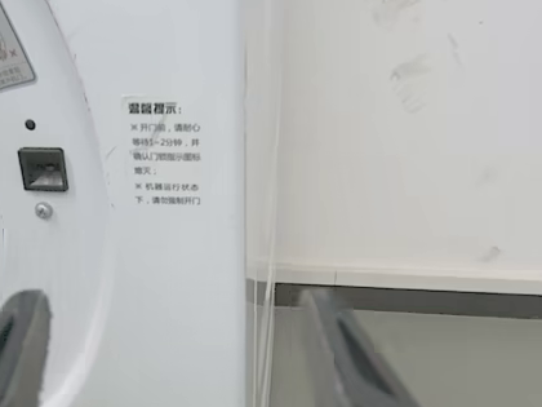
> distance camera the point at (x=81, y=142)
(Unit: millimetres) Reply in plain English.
From where the picture was taken, the point at (x=81, y=142) is about 291 millimetres away.
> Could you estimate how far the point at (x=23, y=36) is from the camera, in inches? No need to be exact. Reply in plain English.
In camera coordinates, the point at (x=23, y=36) has a depth of 11 inches.
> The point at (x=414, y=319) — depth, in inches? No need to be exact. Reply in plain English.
The z-distance from the camera to the point at (x=414, y=319) is 39 inches.
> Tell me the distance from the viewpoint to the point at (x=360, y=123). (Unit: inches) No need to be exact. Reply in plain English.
Seen from the camera, the point at (x=360, y=123) lies at a depth of 35 inches.
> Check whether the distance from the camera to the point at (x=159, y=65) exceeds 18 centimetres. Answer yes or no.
Yes.
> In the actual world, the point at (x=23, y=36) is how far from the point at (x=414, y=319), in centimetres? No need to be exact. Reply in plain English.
From the point at (x=23, y=36) to the point at (x=414, y=319) it is 84 centimetres.
